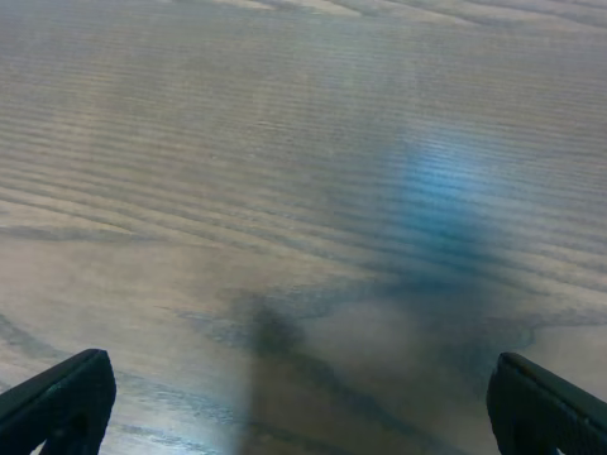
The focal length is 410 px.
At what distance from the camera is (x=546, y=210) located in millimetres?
207

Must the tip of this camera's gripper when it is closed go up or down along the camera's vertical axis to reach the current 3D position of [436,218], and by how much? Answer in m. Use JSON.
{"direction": "up", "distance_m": 0.039}

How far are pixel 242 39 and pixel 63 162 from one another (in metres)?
0.14

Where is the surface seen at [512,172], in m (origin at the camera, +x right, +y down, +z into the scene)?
(0.110, -0.029, 0.218)

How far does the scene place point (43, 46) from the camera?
278mm

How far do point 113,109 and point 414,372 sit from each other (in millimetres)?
225

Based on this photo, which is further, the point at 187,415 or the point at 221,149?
the point at 221,149

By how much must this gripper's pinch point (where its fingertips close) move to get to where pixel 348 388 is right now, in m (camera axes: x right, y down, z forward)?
(0.021, 0.035, 0.080)

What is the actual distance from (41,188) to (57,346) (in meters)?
0.09

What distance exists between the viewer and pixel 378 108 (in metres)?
0.24

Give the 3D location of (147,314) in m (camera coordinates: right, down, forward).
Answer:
(-0.074, 0.041, 0.193)

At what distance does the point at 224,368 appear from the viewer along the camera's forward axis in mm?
181

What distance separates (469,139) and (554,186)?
0.05 m

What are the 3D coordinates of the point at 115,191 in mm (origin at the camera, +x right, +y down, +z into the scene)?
(-103, -20, 224)

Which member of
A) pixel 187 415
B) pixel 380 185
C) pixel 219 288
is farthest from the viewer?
pixel 380 185

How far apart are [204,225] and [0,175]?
12.8 cm

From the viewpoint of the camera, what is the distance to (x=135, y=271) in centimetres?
20.3

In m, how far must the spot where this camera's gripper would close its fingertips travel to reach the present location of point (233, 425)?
0.09

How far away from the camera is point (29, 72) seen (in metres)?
0.27

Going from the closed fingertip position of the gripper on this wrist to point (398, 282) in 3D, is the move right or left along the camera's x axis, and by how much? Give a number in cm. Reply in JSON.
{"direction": "right", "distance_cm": 4.7}

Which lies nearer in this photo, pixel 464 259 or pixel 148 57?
pixel 464 259

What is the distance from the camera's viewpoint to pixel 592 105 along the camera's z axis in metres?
0.23

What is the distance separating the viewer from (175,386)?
7.03 inches

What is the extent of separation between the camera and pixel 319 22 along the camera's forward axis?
0.28 metres

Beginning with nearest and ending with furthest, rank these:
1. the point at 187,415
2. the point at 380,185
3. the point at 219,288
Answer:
the point at 187,415, the point at 219,288, the point at 380,185
